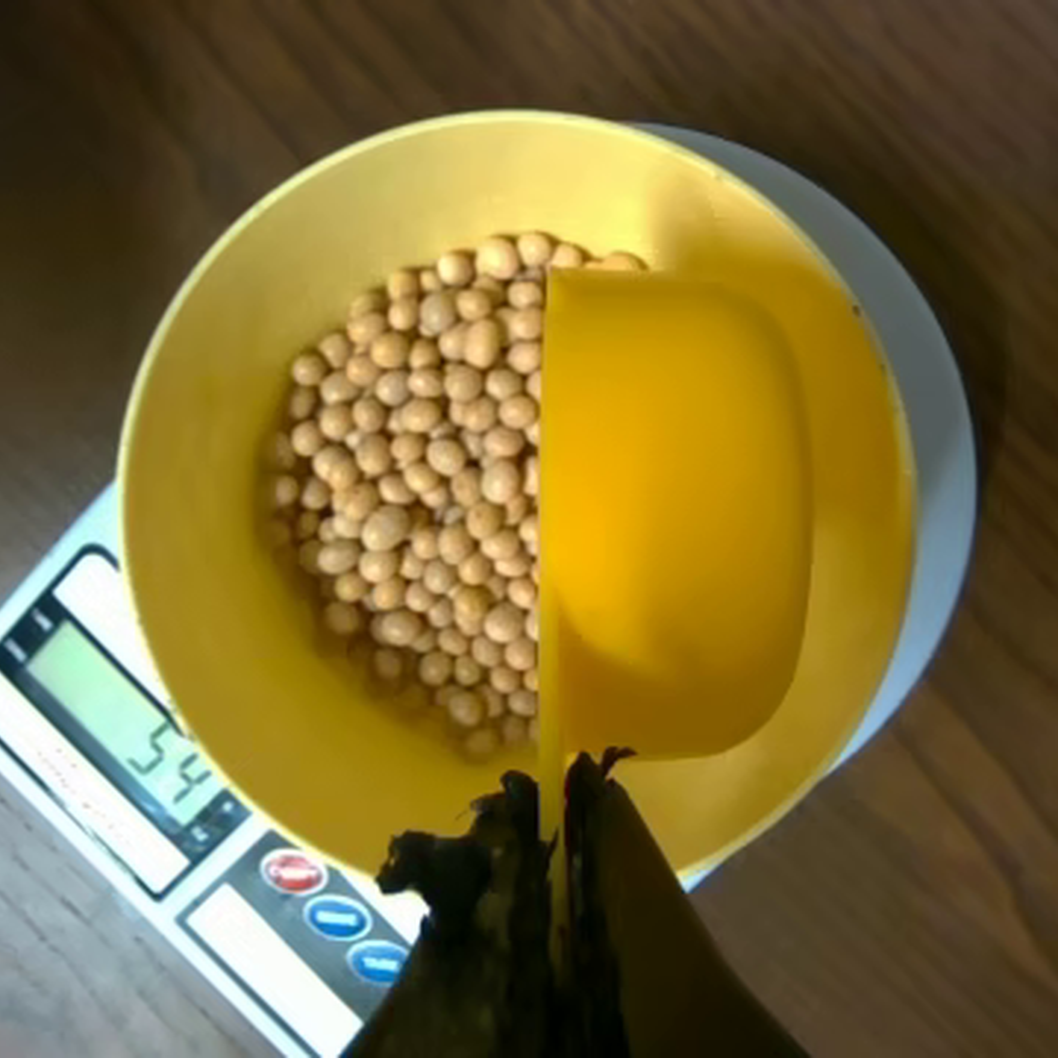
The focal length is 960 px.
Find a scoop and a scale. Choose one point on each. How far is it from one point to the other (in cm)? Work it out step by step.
Scoop: pixel (674, 430), depth ≈ 10.3 cm
Scale: pixel (283, 927), depth ≈ 21.8 cm
Gap across the image ≈ 12.5 cm
Depth gap = 21.8 − 10.3 = 11.5 cm
Total distance = √(gap across the image² + depth gap²) = √(12.5² + 11.5²) = 17.0 cm
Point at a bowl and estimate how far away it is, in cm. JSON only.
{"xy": [459, 177], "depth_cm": 15.0}
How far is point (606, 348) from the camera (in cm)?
10.6
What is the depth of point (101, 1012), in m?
0.240
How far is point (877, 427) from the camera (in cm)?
13.8
